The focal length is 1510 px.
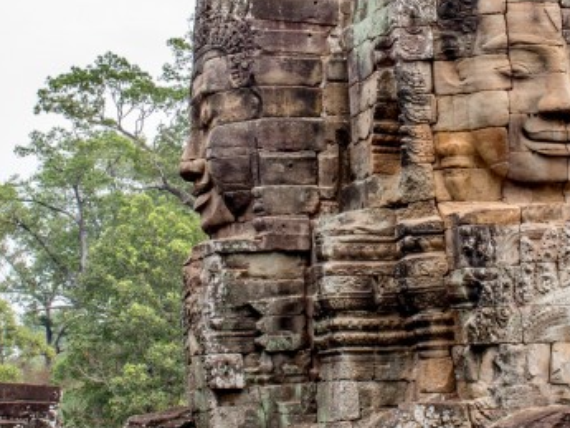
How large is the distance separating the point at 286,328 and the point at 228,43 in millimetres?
2329

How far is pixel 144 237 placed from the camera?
29.3 m

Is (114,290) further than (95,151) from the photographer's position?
No

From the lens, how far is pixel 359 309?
11.2 metres

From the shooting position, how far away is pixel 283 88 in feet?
39.7

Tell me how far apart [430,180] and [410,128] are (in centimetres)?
41

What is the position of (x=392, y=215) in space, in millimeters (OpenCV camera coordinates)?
(796, 12, 11192)

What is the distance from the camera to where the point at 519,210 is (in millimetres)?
10596

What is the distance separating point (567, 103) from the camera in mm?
10583

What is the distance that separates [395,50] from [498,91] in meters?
0.80

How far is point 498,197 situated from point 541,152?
45 centimetres

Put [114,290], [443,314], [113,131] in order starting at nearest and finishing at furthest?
[443,314]
[114,290]
[113,131]

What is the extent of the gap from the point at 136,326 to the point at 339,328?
17.2 meters

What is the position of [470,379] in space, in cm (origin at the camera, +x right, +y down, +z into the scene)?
(126, 113, 1034)

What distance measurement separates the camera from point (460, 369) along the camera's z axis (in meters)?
10.5

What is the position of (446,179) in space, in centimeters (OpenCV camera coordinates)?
(117, -25, 1085)

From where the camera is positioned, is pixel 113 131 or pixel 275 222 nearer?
pixel 275 222

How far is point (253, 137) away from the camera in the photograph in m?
12.0

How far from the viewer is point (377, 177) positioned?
37.0ft

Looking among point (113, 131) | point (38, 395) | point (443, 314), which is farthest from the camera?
point (113, 131)

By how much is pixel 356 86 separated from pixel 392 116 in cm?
68

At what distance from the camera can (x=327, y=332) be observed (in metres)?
11.3

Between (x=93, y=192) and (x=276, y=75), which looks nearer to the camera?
(x=276, y=75)
